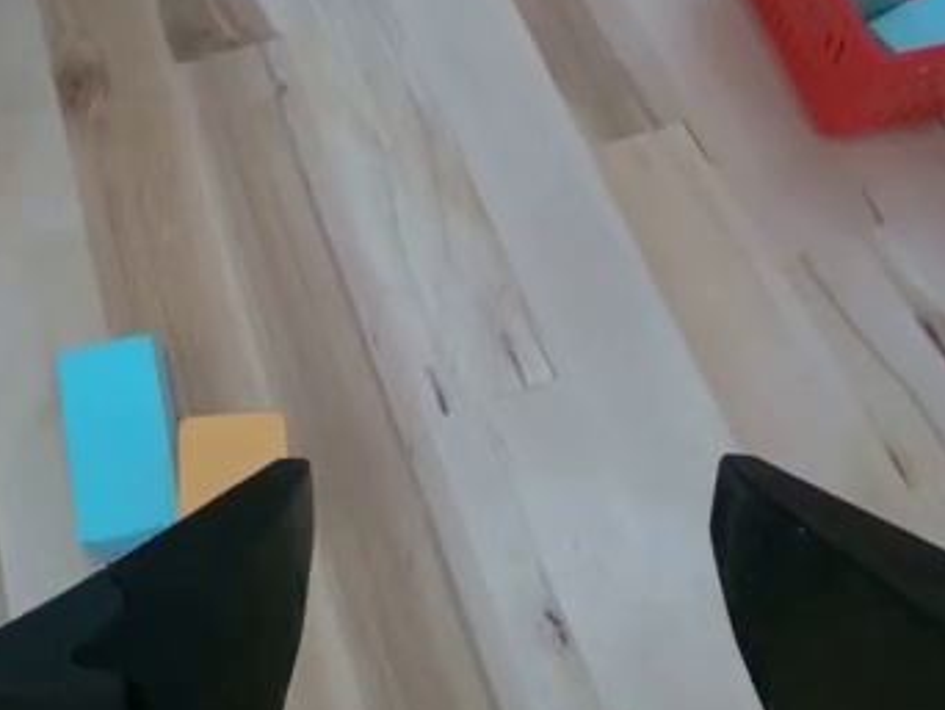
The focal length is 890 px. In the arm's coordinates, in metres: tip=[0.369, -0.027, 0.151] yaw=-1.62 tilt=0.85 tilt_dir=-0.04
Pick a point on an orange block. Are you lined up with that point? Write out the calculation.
Orange block: pixel (227, 451)
Where the gripper would land if lowered straight down: (481, 677)
Offset right in the image ≈ -0.068 m
Offset up in the image ≈ 0.053 m
Image right, in the arm's axes = (cos(yaw), sin(yaw)) = (cos(-1.62), sin(-1.62)) = (-0.049, -0.999)
Image up, in the arm's axes = (-sin(yaw), cos(yaw)) = (0.999, -0.049)
Move = offset right × image right + offset up × image up = -0.068 × (-0.049, -0.999) + 0.053 × (0.999, -0.049) = (0.056, 0.065) m
Goal = tip + move = (0.369, -0.027) + (0.056, 0.065) = (0.425, 0.038) m
Distance to move = √(0.056² + 0.065²) = 0.086 m
Lined up (within 0.02 m)? 0.086 ≥ 0.02, so no
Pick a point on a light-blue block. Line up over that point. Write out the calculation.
Light-blue block: pixel (111, 440)
Where the gripper would land if lowered straight down: (481, 677)
Offset right in the image ≈ -0.105 m
Offset up in the image ≈ 0.061 m
Image right, in the arm's axes = (cos(yaw), sin(yaw)) = (cos(-1.62), sin(-1.62)) = (-0.049, -0.999)
Image up, in the arm's axes = (-sin(yaw), cos(yaw)) = (0.999, -0.049)
Move = offset right × image right + offset up × image up = -0.105 × (-0.049, -0.999) + 0.061 × (0.999, -0.049) = (0.066, 0.102) m
Goal = tip + move = (0.369, -0.027) + (0.066, 0.102) = (0.435, 0.075) m
Distance to move = √(0.066² + 0.102²) = 0.121 m
Lined up to begin with (within 0.02 m)? 0.121 ≥ 0.02, so no
